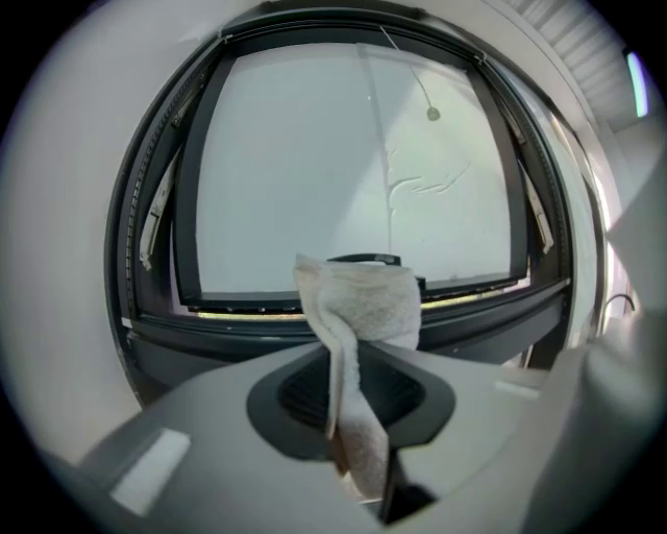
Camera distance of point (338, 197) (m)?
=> about 0.237 m
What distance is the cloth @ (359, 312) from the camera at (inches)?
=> about 4.1 in
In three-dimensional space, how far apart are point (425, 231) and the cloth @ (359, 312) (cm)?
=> about 21.5 cm
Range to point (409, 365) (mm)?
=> about 63 mm
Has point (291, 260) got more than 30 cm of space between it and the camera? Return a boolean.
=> false
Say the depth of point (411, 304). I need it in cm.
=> about 11.2 cm
